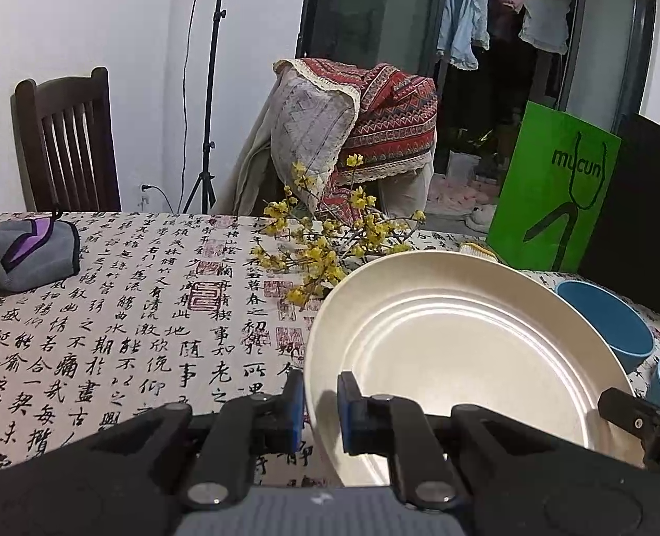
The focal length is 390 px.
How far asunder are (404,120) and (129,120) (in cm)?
98.2

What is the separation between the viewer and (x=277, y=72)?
1.086 m

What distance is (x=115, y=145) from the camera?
3.736ft

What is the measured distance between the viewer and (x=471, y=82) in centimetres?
323.5

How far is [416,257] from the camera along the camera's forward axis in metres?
0.228

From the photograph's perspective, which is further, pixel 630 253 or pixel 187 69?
pixel 187 69

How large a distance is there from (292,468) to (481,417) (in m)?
0.211

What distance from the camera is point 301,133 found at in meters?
0.941

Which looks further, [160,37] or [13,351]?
[160,37]

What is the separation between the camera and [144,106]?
1.385 metres

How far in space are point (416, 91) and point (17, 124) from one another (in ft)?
3.371

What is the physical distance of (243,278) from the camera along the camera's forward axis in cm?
46.6

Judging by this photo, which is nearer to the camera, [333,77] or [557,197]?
[557,197]

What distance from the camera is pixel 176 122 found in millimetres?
1645

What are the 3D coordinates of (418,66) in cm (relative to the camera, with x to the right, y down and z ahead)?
(48.4, -110.4, 188.3)

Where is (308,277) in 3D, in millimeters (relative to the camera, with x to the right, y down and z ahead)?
(-26, 11, 461)

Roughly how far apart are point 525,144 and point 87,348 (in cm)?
68.5
